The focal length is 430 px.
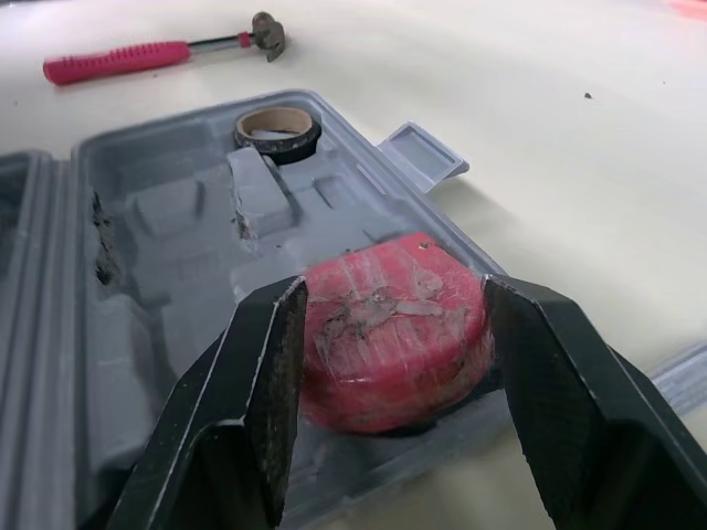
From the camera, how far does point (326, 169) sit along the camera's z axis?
208mm

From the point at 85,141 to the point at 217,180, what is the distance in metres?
0.067

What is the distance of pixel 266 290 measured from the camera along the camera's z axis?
0.298ft

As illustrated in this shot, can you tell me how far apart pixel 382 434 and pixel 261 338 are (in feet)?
0.162

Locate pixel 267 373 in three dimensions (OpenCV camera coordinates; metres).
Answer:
(-0.013, 0.016, 0.065)

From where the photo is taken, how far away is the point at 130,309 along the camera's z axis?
138 millimetres

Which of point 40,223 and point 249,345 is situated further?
point 40,223

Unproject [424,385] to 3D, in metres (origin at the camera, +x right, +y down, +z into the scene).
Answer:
(0.015, 0.027, 0.097)

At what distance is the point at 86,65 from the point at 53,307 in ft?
0.904

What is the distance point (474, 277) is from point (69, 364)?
11.3cm

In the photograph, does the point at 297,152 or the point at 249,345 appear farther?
the point at 297,152

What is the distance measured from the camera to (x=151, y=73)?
13.24 inches

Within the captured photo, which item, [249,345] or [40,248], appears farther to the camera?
[40,248]

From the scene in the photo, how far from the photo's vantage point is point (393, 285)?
114mm

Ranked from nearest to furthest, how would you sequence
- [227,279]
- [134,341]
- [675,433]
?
1. [675,433]
2. [134,341]
3. [227,279]

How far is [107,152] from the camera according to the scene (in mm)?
210

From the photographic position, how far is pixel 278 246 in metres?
0.164

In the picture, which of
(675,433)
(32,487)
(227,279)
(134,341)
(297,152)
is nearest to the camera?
(675,433)

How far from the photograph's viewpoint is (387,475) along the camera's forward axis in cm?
9.5

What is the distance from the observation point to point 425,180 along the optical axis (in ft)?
0.618

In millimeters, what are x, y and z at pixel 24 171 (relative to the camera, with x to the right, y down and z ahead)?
(-155, -43, 200)

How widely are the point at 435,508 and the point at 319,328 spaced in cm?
5.0

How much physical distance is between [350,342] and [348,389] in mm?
11
